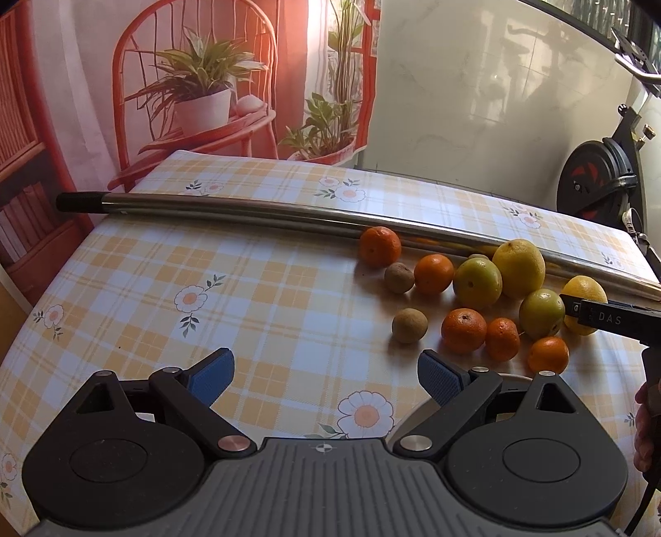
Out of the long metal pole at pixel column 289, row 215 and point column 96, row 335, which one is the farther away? The long metal pole at pixel column 289, row 215.
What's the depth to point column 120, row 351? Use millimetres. About 214 millimetres.
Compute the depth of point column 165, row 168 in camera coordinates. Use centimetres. About 42.6 centimetres.
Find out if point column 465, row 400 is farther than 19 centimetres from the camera No.
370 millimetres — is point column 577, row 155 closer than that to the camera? No.
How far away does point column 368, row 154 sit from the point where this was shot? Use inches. About 50.3 inches.
